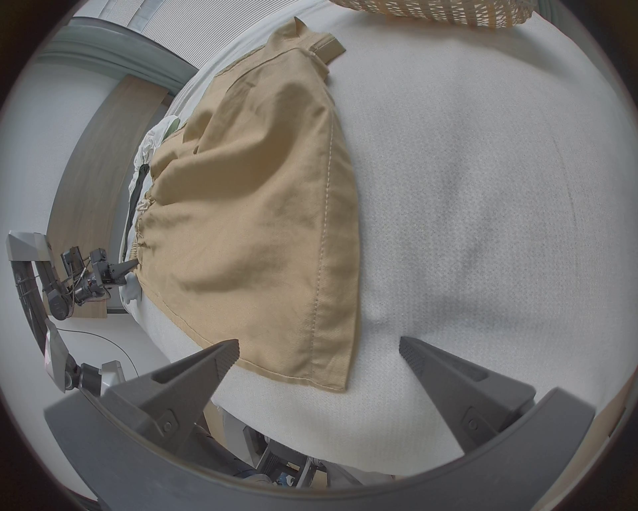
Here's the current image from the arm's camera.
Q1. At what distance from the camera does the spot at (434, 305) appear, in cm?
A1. 6 cm

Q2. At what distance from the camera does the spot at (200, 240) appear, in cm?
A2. 15 cm

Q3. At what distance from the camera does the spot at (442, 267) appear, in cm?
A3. 6 cm

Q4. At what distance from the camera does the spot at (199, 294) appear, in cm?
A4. 15 cm

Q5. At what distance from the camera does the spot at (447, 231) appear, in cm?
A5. 6 cm

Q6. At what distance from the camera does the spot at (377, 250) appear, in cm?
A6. 8 cm

